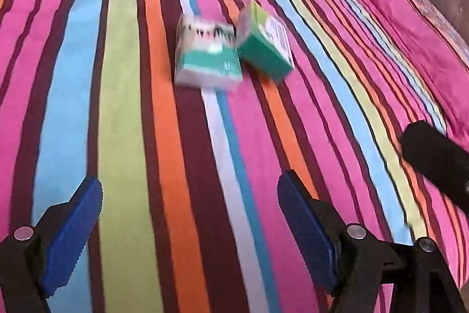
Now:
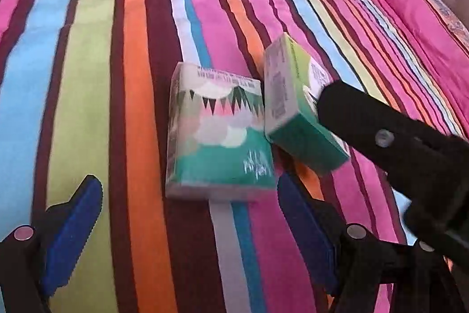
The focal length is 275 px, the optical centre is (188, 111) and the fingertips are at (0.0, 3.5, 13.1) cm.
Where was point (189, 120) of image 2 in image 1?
[188, 37]
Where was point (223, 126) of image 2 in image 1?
[208, 42]
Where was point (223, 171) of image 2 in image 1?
[209, 67]
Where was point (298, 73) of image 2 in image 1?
[256, 18]
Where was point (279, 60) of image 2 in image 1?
[245, 14]
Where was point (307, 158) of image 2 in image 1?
[266, 69]
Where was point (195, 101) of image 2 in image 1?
[191, 30]
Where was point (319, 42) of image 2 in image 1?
[287, 14]
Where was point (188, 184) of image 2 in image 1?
[186, 69]
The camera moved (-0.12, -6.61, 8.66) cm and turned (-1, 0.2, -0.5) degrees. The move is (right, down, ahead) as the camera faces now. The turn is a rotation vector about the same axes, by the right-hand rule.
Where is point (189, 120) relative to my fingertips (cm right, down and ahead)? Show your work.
Match in image 1: (188, 37)
Lens distortion: small
Corrected for the turn = (188, 37) rotated by (1, -0.2, 0.5) degrees = (188, 32)
Shift in y = 32 - 120 = -88 px
Pixels from centre = 32 - 111 = -79 px
Depth = (focal length × move down - pixels from centre × move ahead) / shift = (275 × (-6.61) - (-79) × 8.66) / (-88) = (-1817.75 - (-684.14)) / (-88) = -1133.61 / (-88) = 12.9 cm
Right of the camera = (x - centre x) × depth / focal length = (189 - 188) × 12.9 / 275 = 0.0 cm
Down from the camera = (y - centre y) × depth / focal length = (120 - 111) × 12.9 / 275 = 0.4 cm
Offset = (right, down, depth) - fingertips = (0.0, 0.4, 12.9) - (0.0, 3.5, 13.1) = (0.0, -3.1, -0.2) cm
Would the fingertips close on that exact spot? no
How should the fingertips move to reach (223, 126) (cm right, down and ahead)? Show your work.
Match in image 1: (208, 42)
Lens distortion: small
Corrected for the turn = (208, 42) rotated by (1, -0.2, 0.5) degrees = (208, 37)
Shift in y = 37 - 126 = -89 px
Pixels from centre = 37 - 111 = -74 px
Depth = (focal length × move down - pixels from centre × move ahead) / shift = (275 × (-6.61) - (-74) × 8.66) / (-89) = (-1817.75 - (-640.84)) / (-89) = -1176.91 / (-89) = 13.2 cm
Right of the camera = (x - centre x) × depth / focal length = (223 - 188) × 13.2 / 275 = 1.7 cm
Down from the camera = (y - centre y) × depth / focal length = (126 - 111) × 13.2 / 275 = 0.7 cm
Offset = (right, down, depth) - fingertips = (1.7, 0.7, 13.2) - (0.0, 3.5, 13.1) = (1.7, -2.8, 0.1) cm
Would the fingertips close on that exact spot? no
